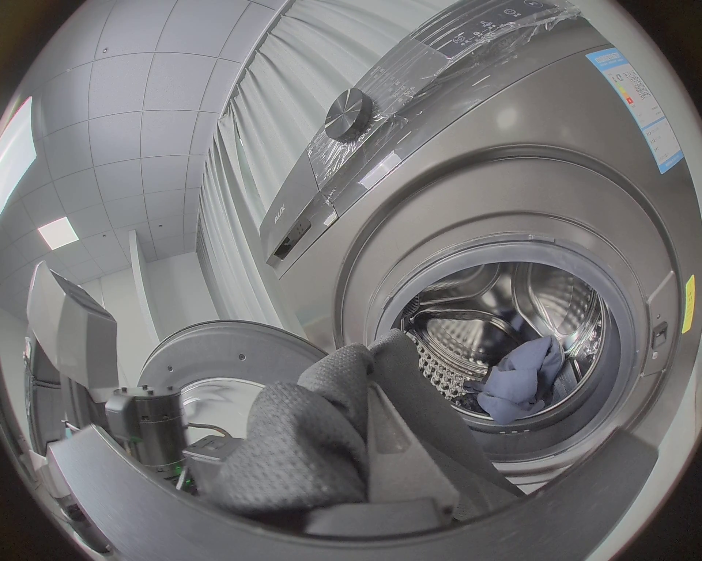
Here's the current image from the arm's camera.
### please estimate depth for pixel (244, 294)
The depth is 1.639 m.

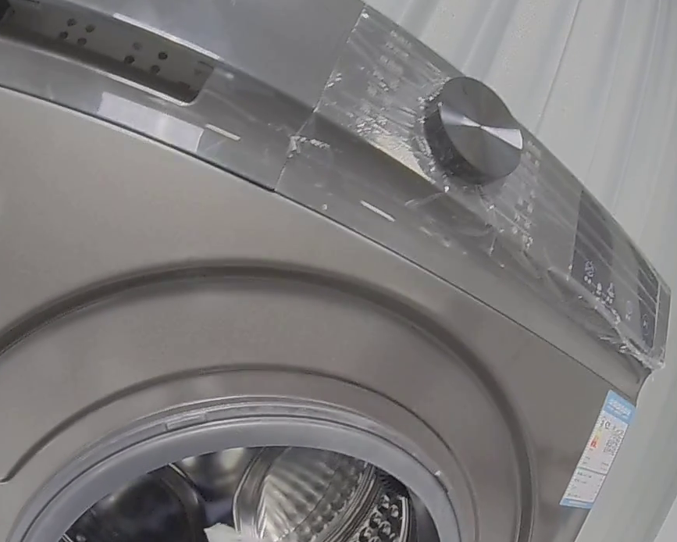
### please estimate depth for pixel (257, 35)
The depth is 0.177 m.

